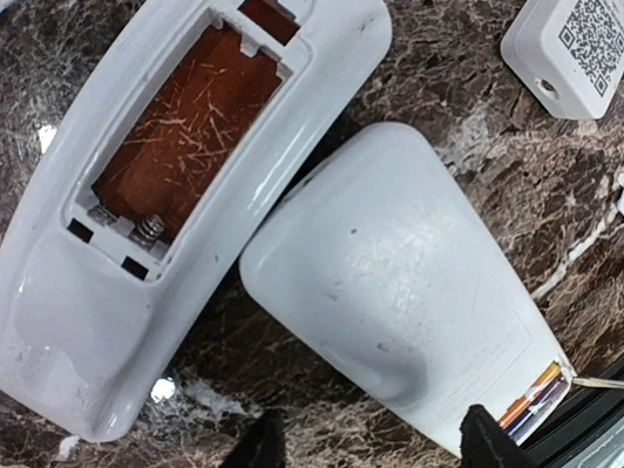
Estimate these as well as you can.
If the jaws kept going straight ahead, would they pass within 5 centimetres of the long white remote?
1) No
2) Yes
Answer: 1
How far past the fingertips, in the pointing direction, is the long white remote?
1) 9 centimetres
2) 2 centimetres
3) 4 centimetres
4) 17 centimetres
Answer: 3
